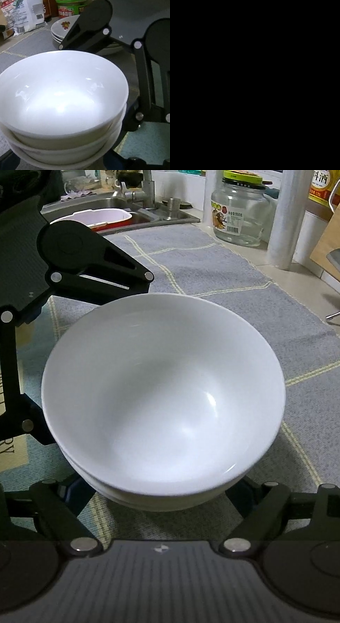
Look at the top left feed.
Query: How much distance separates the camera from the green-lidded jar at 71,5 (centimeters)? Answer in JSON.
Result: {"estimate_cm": 45.5}
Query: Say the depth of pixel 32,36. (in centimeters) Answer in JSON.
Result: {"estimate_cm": 41.7}
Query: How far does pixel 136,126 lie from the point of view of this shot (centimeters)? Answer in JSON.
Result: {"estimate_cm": 14.0}
